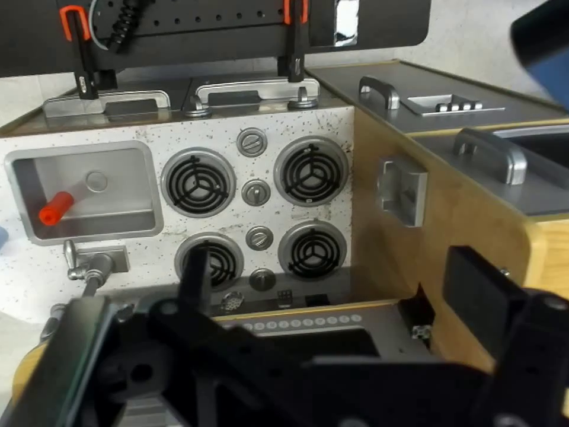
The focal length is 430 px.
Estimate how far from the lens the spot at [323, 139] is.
74.4 cm
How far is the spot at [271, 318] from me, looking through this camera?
58.1 cm
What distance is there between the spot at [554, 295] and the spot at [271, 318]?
48.0 cm
